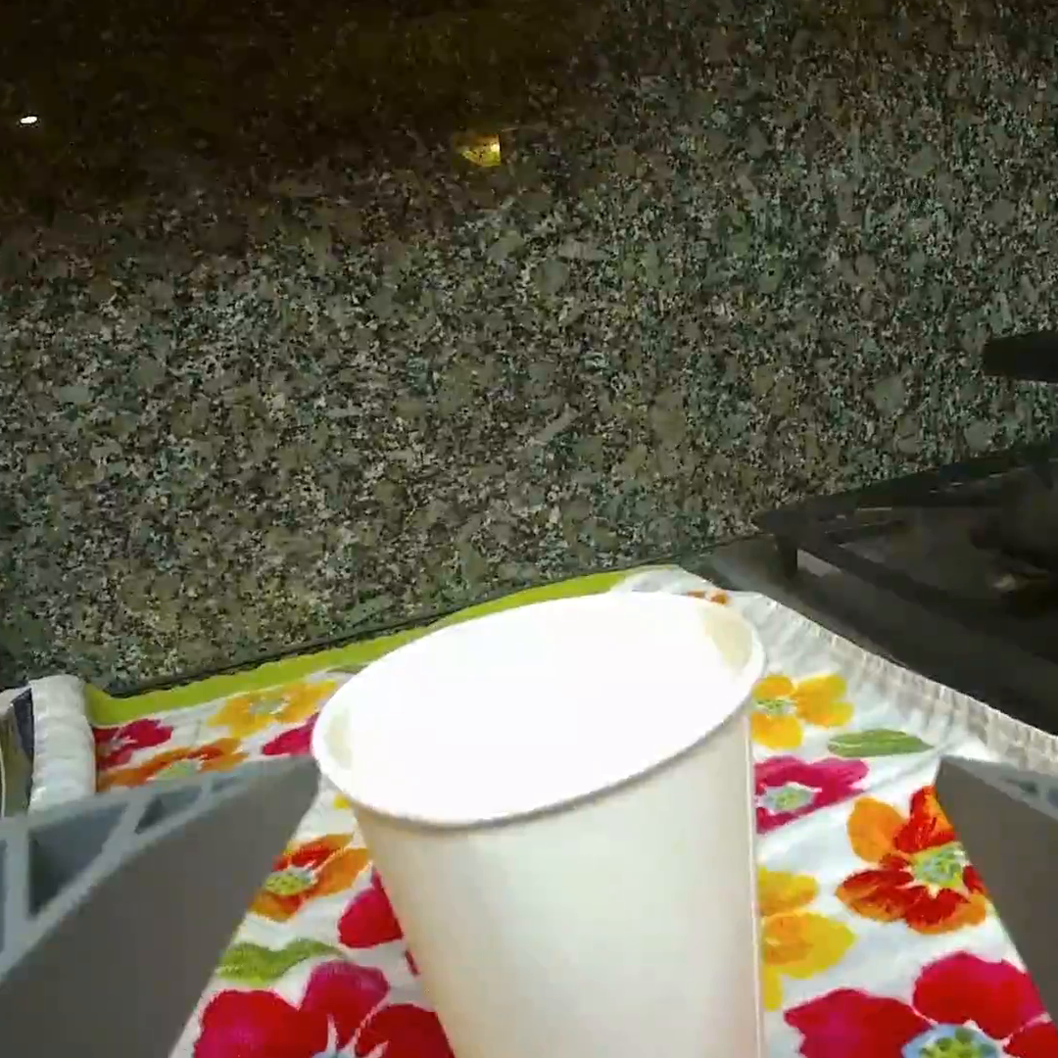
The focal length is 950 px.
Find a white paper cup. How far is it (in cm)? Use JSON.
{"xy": [566, 907], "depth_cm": 14.4}
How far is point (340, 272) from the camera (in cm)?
57.2
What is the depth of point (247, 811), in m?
0.098
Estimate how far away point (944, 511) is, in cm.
56.9
